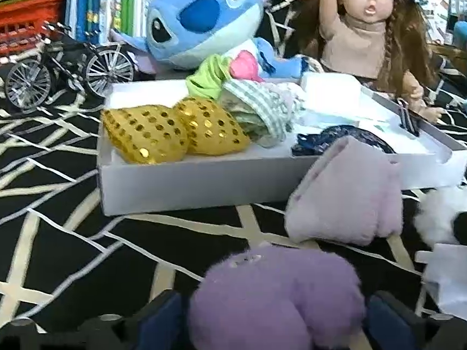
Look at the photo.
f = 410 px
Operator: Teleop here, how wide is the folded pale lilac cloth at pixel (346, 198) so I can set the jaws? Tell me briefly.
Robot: Probably around 64 mm.
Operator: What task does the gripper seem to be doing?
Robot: Picking up or moving soft items near the box.
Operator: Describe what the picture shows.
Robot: A shallow white box holding shiny yellow and other fabric items sits on a black cloth with pale lines, with a blue plush, a doll and a small bicycle behind it and soft purple items in front.
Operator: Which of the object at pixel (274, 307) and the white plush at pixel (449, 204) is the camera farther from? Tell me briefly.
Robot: The white plush lies farther out.
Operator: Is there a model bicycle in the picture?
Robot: Yes, a black one.
